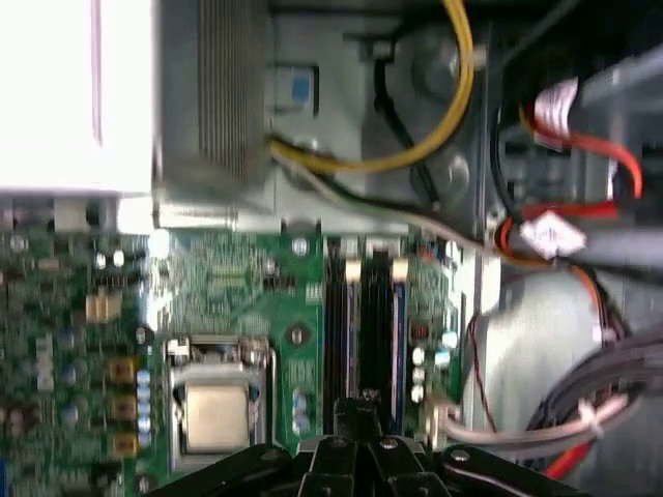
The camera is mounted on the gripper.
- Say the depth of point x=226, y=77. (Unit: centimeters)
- 9.5 centimeters
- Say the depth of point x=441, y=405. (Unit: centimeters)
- 18.3 centimeters
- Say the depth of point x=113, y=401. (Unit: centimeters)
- 19.2 centimeters
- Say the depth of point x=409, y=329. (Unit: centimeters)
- 19.5 centimeters
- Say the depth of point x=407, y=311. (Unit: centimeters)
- 19.7 centimeters
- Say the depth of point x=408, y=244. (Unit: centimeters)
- 19.9 centimeters
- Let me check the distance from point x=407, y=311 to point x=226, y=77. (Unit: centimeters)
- 13.8 centimeters
